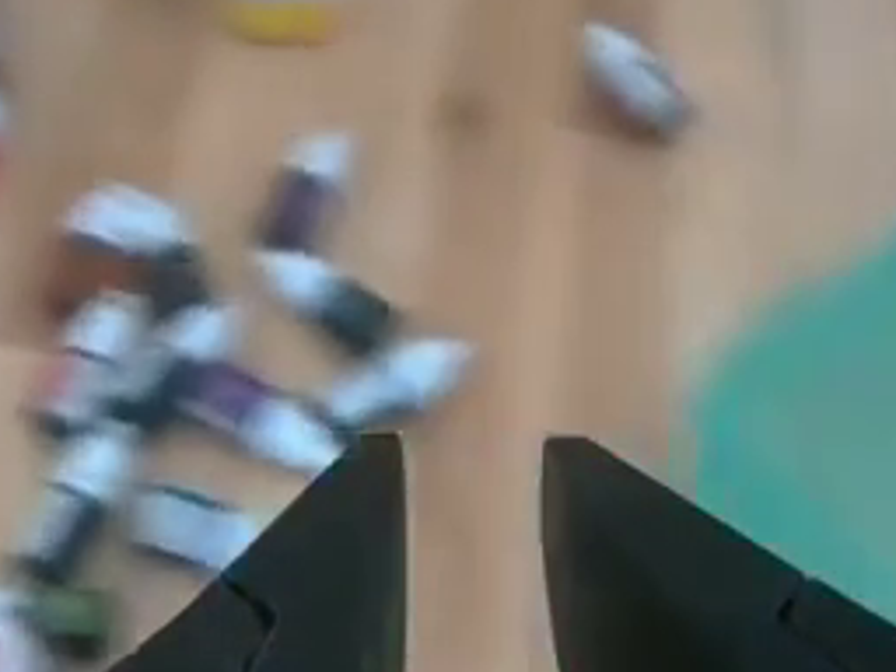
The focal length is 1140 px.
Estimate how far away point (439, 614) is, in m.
0.315
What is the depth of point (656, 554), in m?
0.079
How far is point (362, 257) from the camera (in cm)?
37.5
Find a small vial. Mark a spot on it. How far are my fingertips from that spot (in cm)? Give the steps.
Where the fingertips would meet: at (473, 477), depth ≈ 10.9 cm
Small vial: at (327, 295), depth ≈ 34.7 cm
Ahead = object depth - fingertip depth = 34.7 - 10.9 = 23.8 cm
Right of the fingertips ≈ -2.1 cm
Down from the fingertips ≈ -1.5 cm
Distance = √(ahead² + right² + down²) = √(23.8² + (-2.1)² + (-1.5)²) = 23.9 cm
